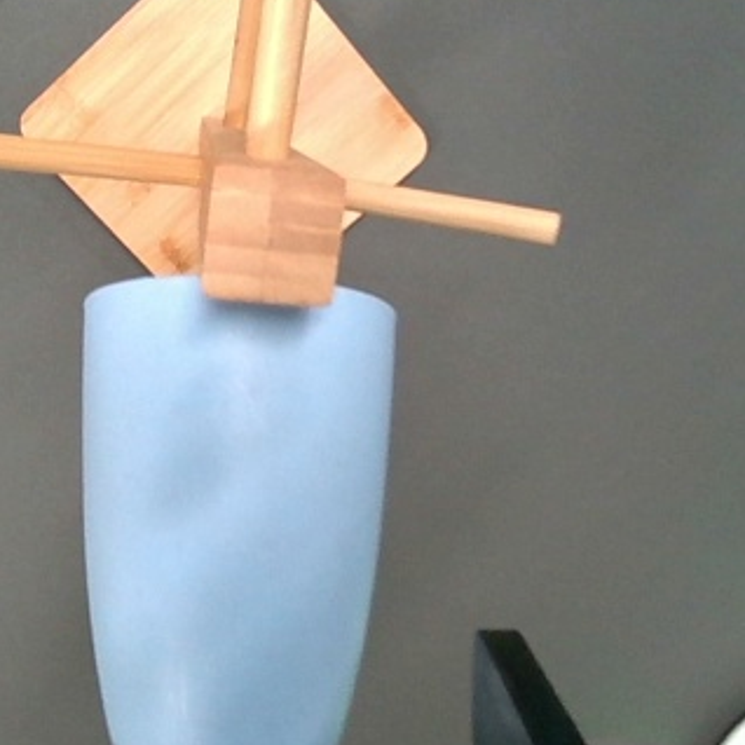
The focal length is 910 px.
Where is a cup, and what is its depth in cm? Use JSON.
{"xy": [235, 420], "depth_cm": 18.3}
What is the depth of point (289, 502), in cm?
18.5
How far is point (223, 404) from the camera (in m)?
0.183
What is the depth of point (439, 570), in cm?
57.7
